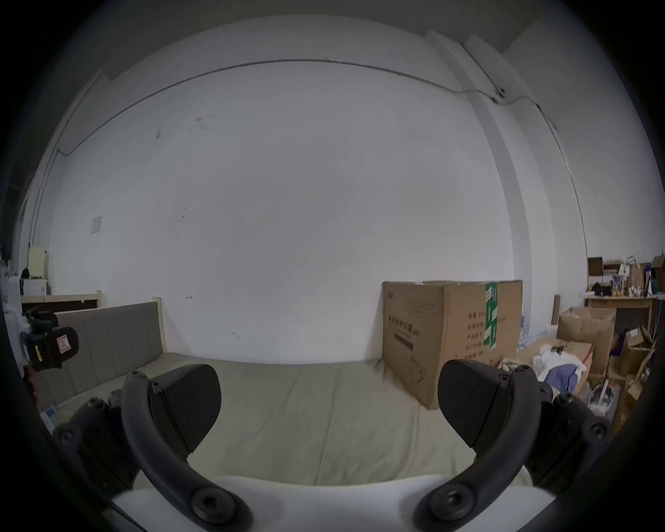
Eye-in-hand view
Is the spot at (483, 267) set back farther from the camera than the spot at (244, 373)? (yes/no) yes
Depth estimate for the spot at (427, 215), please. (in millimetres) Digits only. 1274
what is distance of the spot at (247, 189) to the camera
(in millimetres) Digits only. 1142
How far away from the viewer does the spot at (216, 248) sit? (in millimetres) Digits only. 1098
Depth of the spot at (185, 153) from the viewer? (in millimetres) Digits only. 1090
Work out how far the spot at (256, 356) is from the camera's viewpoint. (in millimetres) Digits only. 1086
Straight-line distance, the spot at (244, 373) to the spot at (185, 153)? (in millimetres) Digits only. 1620
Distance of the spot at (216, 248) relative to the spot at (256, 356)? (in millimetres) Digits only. 721
